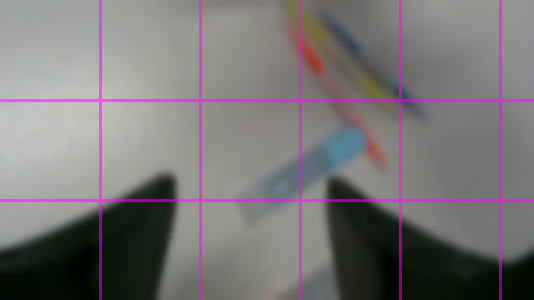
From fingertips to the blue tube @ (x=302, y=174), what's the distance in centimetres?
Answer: 12.9 cm from the fingertips.
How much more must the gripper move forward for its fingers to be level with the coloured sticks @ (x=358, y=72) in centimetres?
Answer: About 17.3 cm along the axis.
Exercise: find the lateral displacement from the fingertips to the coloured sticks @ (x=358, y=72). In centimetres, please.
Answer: My estimate is 8.5 cm to the right.
